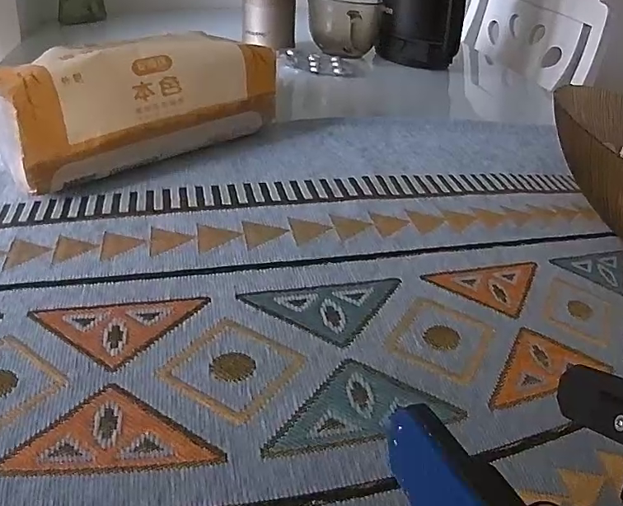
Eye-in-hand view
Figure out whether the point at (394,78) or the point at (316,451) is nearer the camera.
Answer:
The point at (316,451).
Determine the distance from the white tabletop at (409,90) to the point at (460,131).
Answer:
11.6 cm.
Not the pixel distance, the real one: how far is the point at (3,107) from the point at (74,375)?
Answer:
17.8 cm.
